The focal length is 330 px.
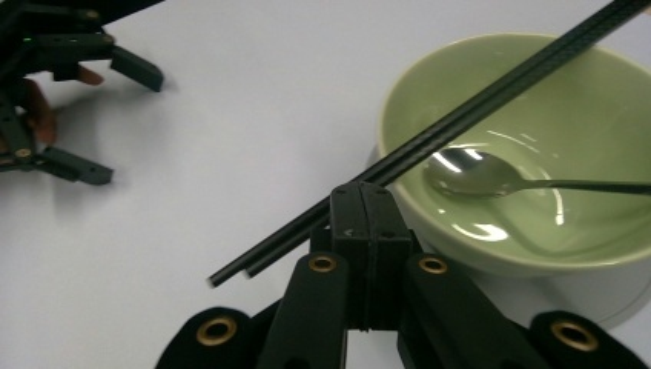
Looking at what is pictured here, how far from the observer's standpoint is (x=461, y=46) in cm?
17.1

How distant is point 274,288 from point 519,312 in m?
0.13

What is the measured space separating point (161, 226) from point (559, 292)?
0.754ft

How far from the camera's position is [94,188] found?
0.799 feet

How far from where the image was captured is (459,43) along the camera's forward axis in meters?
0.17

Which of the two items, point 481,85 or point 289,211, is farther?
point 289,211

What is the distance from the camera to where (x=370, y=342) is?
6.54 inches

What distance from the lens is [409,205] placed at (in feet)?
0.40

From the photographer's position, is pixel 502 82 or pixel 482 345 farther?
pixel 502 82

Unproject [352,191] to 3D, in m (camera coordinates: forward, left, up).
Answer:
(0.099, -0.008, -0.002)

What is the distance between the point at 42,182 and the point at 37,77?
142 mm

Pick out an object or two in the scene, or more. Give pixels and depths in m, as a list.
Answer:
- metal spoon [476,177]: 0.182 m
- green bowl [582,99]: 0.163 m

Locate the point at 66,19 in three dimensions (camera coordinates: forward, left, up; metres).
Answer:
(0.244, 0.190, 0.121)

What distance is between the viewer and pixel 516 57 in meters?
0.17

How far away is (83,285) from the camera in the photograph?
0.669ft

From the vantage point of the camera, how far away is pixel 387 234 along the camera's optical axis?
2.99 inches

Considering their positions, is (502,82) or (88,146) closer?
(502,82)

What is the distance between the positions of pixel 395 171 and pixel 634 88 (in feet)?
0.38
